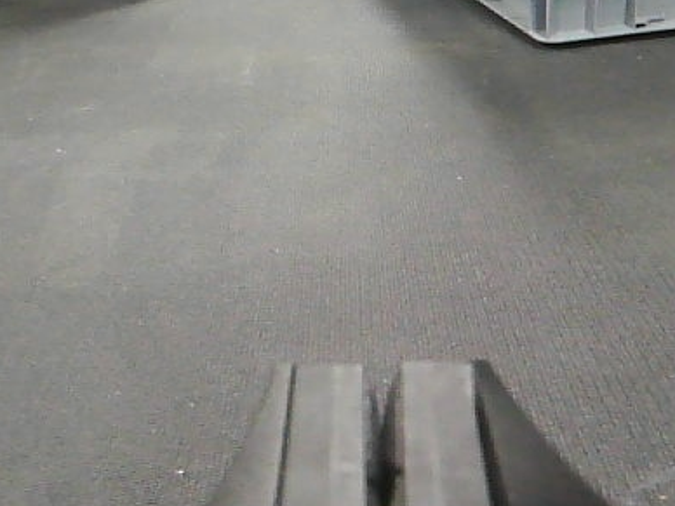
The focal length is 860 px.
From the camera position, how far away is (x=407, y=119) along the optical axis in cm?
65.2

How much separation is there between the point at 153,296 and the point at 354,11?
1.989 ft

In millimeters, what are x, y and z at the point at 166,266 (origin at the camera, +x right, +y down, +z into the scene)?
(-92, 7, 474)

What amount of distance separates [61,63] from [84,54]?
0.03 metres

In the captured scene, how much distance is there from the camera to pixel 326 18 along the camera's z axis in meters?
0.95

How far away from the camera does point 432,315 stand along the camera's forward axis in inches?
16.09

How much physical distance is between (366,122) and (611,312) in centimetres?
30.3

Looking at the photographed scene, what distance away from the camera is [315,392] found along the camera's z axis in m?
0.10

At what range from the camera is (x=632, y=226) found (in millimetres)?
467

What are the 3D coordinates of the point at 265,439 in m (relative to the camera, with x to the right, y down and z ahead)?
(-0.007, 0.019, 0.092)

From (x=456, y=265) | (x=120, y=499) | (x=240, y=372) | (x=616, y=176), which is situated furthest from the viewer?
(x=616, y=176)

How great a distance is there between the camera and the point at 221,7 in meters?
1.03

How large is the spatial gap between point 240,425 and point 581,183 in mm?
277

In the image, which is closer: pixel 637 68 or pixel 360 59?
pixel 637 68

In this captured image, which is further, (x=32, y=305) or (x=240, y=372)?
(x=32, y=305)

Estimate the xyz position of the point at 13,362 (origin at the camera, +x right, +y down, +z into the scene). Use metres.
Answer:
(-0.147, 0.049, 0.405)

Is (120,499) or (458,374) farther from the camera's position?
(120,499)

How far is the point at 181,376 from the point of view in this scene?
0.38m

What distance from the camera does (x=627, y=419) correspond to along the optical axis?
33.1 cm

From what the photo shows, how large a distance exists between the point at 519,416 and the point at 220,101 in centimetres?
65.1

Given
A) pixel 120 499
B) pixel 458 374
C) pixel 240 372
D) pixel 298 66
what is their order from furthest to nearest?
pixel 298 66 → pixel 240 372 → pixel 120 499 → pixel 458 374

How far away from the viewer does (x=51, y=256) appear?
49.6 centimetres

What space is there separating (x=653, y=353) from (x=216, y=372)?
0.613 feet
